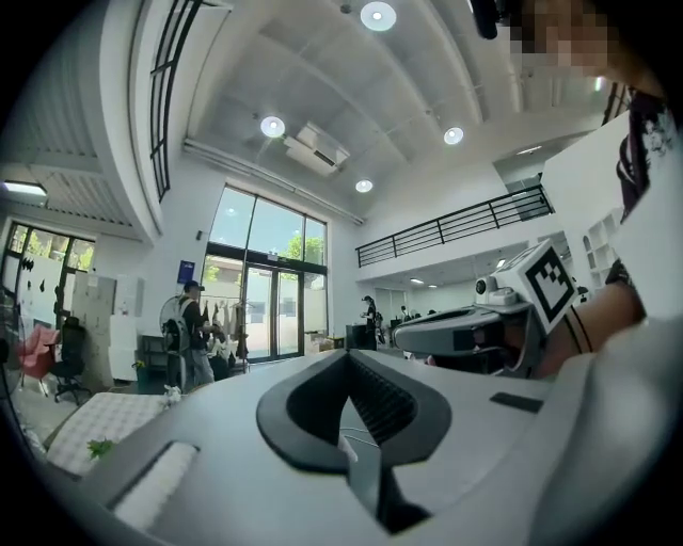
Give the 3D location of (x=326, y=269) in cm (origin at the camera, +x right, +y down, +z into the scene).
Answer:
(-55.1, -9.8, 546.7)

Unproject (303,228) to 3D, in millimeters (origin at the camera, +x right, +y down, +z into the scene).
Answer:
(-1295, -1463, 5241)

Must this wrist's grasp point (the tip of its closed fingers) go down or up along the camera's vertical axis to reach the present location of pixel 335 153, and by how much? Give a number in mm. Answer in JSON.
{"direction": "up", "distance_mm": 3300}

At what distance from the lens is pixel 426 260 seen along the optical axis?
4523 millimetres

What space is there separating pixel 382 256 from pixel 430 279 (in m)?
2.24

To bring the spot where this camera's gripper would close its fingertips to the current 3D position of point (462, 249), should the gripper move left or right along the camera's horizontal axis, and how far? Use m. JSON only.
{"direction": "right", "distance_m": 3.292}

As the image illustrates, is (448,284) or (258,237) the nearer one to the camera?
(258,237)

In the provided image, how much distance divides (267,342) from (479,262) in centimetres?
644.9

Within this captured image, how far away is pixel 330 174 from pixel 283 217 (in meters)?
2.04

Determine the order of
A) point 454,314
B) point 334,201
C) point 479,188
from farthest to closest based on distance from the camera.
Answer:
point 334,201 > point 479,188 > point 454,314

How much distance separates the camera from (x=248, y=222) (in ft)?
13.15

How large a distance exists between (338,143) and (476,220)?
4285 millimetres

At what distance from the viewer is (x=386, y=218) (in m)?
5.62

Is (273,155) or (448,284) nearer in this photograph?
(273,155)

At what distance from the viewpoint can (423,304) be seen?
6.61m

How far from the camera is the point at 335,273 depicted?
5.44 m

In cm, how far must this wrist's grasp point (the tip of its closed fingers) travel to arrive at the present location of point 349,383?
2.6

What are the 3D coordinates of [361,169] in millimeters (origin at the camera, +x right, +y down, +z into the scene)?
(669, -3628, 5079)

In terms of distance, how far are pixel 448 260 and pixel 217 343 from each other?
6051mm

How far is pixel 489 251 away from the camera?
10.829 feet

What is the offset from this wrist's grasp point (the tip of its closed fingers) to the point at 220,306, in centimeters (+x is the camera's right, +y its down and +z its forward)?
(-266.8, 70.3, 289.0)

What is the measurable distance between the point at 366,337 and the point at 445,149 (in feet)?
21.86

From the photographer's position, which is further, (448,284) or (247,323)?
(448,284)

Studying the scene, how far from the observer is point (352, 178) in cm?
544.8

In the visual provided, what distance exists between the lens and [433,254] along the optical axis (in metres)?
4.37

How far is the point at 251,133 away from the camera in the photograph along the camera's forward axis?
10.578ft

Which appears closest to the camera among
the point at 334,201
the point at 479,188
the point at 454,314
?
the point at 454,314
